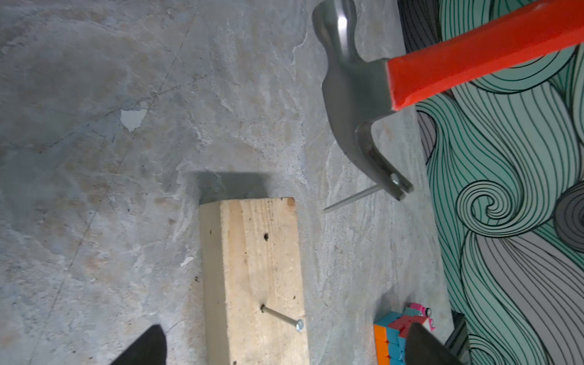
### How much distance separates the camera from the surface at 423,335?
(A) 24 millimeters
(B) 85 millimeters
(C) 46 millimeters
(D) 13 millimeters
B

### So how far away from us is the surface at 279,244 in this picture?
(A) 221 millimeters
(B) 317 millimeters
A

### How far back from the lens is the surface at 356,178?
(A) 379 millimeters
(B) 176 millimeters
A

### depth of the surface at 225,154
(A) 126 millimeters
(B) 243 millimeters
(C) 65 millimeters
B

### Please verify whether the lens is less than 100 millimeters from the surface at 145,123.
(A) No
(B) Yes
A

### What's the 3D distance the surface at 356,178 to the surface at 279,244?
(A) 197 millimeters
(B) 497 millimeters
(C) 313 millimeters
A

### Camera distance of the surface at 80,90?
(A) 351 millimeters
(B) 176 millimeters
B

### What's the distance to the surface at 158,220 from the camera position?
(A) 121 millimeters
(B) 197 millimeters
B

